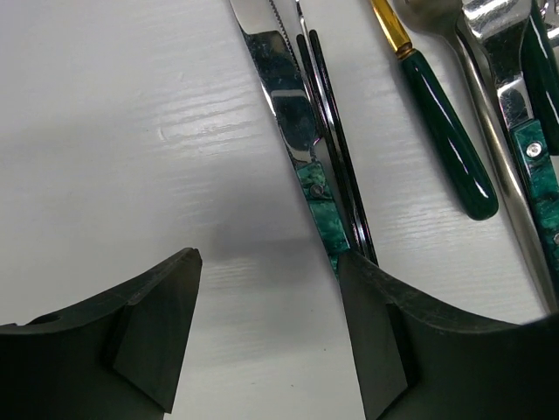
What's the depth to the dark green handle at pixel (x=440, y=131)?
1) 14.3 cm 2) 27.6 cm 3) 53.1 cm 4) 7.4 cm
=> 1
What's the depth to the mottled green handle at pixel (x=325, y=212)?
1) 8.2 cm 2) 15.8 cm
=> 2
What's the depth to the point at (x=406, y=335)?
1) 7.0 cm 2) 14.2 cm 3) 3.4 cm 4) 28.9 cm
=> 1
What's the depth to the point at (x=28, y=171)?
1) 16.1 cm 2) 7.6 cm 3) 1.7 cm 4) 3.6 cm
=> 1
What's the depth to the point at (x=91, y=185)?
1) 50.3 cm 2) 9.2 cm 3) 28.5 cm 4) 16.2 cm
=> 4
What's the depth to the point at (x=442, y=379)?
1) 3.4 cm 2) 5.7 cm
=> 2
